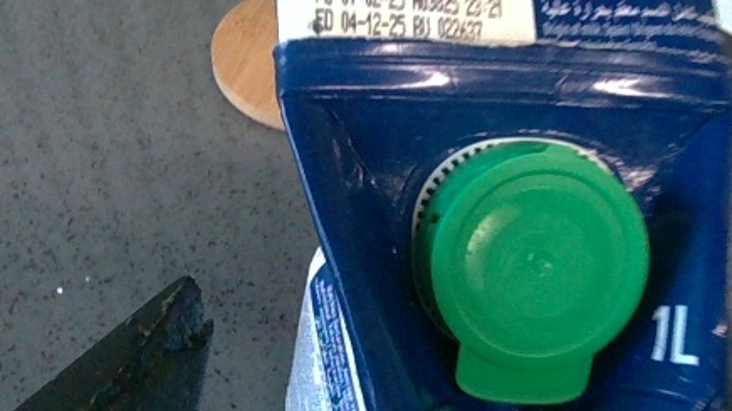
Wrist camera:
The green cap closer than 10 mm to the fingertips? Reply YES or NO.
NO
